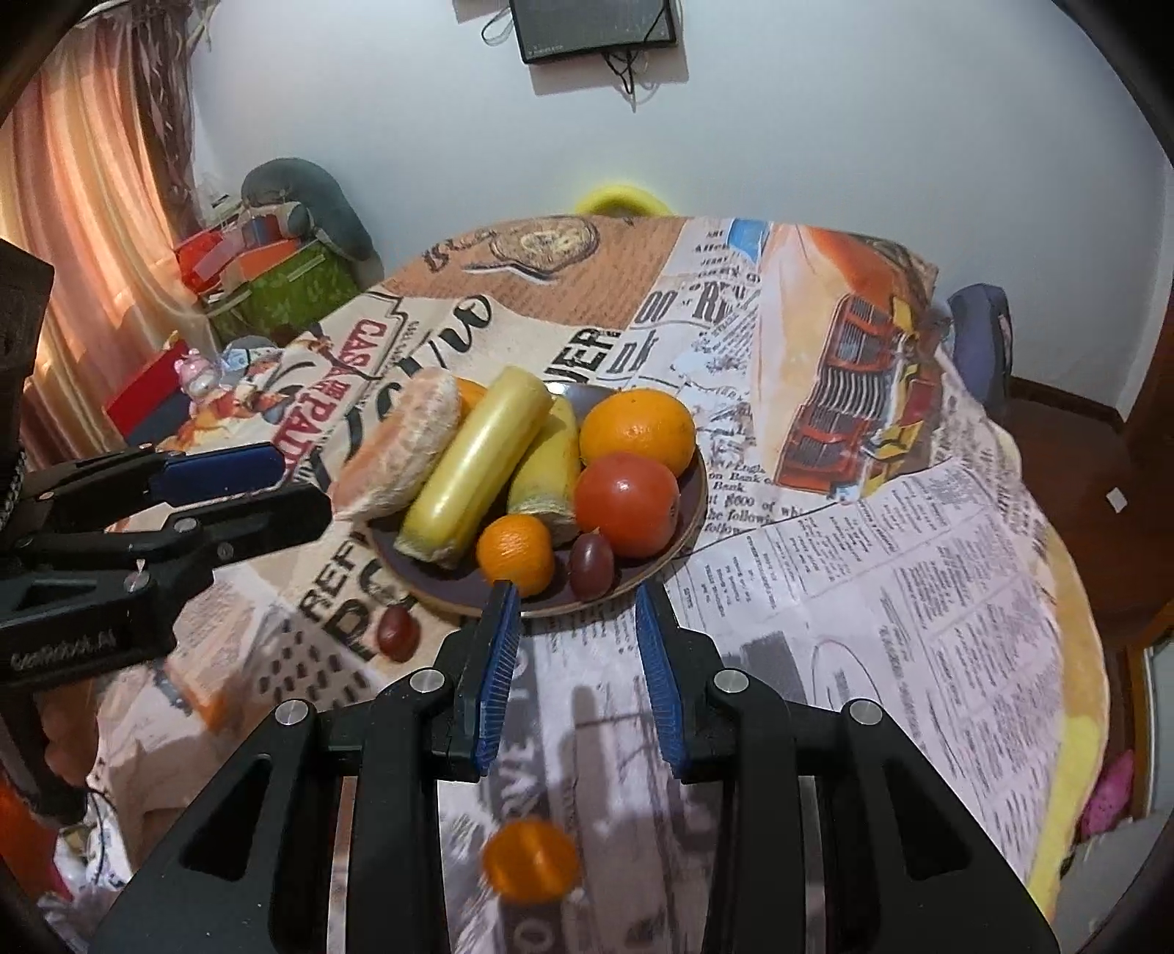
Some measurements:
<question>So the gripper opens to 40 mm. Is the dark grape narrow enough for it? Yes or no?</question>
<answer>Yes</answer>
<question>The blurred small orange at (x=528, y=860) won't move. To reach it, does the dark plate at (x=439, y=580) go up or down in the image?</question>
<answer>down</answer>
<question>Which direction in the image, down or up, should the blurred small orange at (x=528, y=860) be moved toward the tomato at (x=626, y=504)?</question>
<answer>up</answer>
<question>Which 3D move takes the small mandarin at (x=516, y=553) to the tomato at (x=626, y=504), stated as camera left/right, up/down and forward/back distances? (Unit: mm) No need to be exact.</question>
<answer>right: 47, up: 21, forward: 2</answer>
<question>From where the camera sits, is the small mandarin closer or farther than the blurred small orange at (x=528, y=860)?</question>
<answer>farther</answer>
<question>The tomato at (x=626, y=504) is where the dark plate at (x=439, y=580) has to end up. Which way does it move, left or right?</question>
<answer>right</answer>
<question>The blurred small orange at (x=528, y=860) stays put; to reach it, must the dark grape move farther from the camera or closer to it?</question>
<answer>closer</answer>
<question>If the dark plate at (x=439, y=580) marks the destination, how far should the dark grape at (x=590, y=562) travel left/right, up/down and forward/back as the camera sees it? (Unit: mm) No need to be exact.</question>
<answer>left: 72, down: 15, forward: 28</answer>
